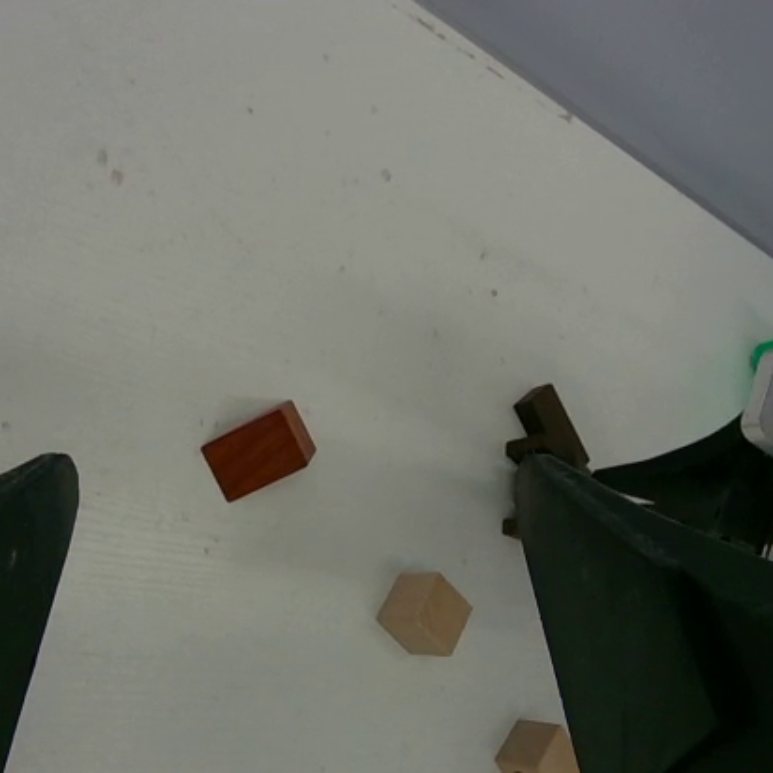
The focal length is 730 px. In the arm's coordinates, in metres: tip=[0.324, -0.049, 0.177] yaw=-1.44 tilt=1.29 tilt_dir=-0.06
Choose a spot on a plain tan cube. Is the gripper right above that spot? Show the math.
Plain tan cube: at (423, 614)
Where the gripper would land: (46, 592)
Gap right in the image ≈ 0.175 m
Gap up in the image ≈ -0.001 m
Image right, in the arm's axes = (cos(yaw), sin(yaw)) = (cos(-1.44), sin(-1.44)) = (0.130, -0.991)
Image up, in the arm's axes = (-sin(yaw), cos(yaw)) = (0.991, 0.130)
Move = gap right * image right + gap up * image up = 0.175 * (0.130, -0.991) + (-0.001) * (0.991, 0.130) = (0.022, -0.174) m
Target = tip + move = (0.324, -0.049) + (0.022, -0.174) = (0.346, -0.223) m
Length of the move = sqrt(0.022^2 + (-0.174)^2) = 0.175 m
Lined up (within 0.02 m)? 0.175 >= 0.02, so no
